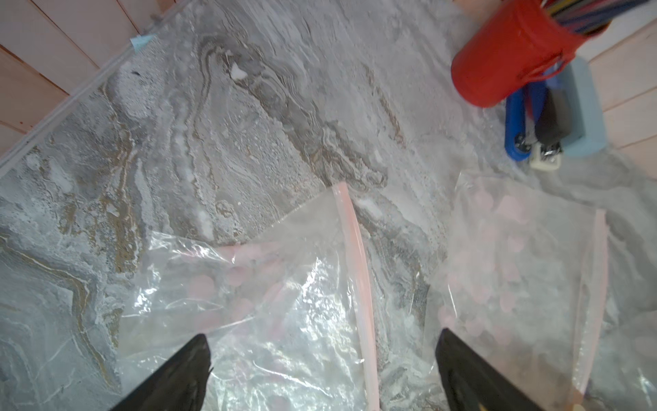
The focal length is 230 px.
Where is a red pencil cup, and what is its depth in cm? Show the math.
Pixel: (521, 41)
Opposite edges: (481, 28), (540, 79)
Size in pixels = √((540 − 481)² + (79 − 28)²) = 78 px
True size ≈ 8.8 cm
Depth = focal length × true size ÷ size in pixels = 230 × 8.8 ÷ 78 = 25.9 cm
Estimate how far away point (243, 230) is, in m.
0.258
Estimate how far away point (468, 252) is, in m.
0.293
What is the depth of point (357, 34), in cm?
31.2
